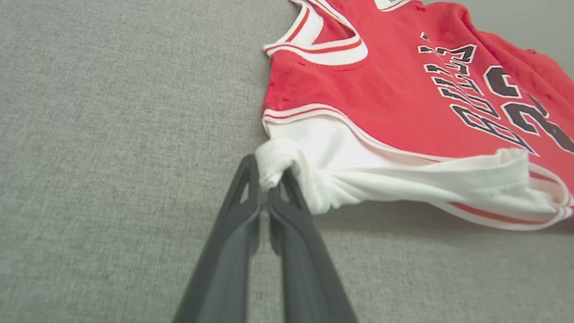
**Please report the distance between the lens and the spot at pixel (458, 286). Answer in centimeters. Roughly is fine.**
Maybe 17 cm.

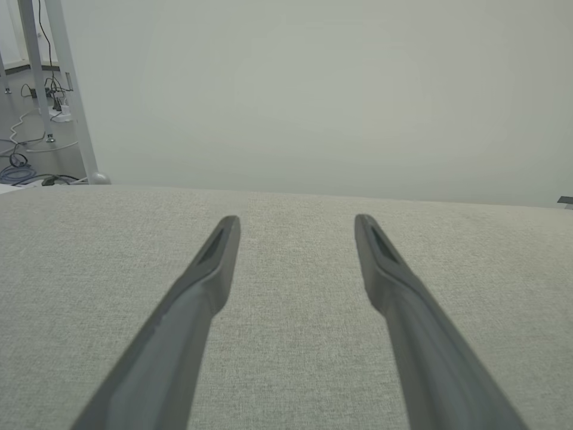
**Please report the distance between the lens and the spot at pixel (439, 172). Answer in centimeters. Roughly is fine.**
Maybe 68 cm.

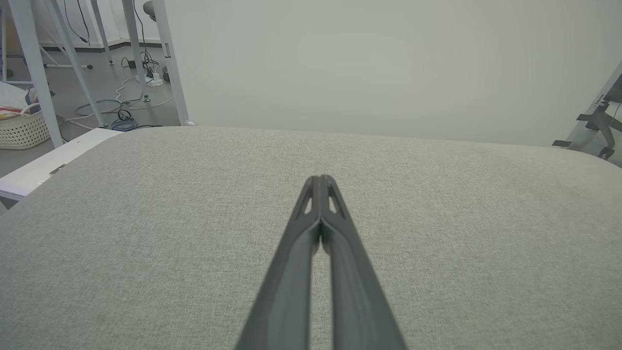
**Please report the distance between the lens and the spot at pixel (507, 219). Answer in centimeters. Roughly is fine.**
Maybe 28 cm.

